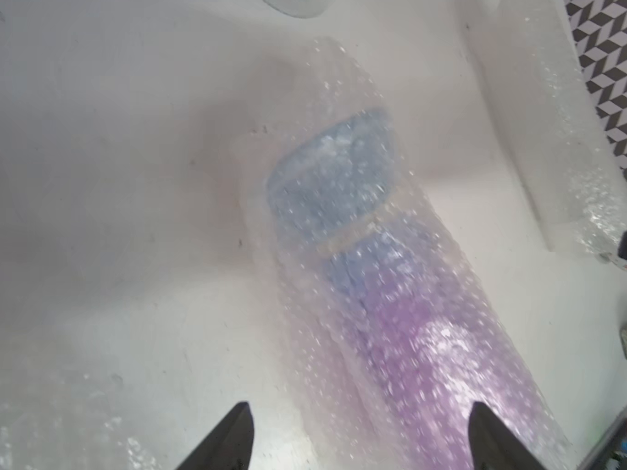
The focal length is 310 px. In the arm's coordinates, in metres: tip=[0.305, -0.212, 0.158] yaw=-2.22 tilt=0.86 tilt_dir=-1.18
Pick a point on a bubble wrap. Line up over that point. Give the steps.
Bubble wrap: pixel (548, 124)
Where the gripper would land: (230, 350)
Offset right in the image ≈ 0.343 m
Offset up in the image ≈ 0.229 m
Image right, in the arm's axes = (cos(yaw), sin(yaw)) = (cos(-2.22), sin(-2.22)) = (-0.605, -0.797)
Image up, in the arm's axes = (-sin(yaw), cos(yaw)) = (0.797, -0.605)
Move = offset right × image right + offset up × image up = 0.343 × (-0.605, -0.797) + 0.229 × (0.797, -0.605) = (-0.025, -0.412) m
New position = tip + move = (0.305, -0.212) + (-0.025, -0.412) = (0.280, -0.624) m
Length of the move = √((-0.025)² + (-0.412)²) = 0.413 m
Lined up already (within 0.02 m)? 0.413 ≥ 0.02, so no
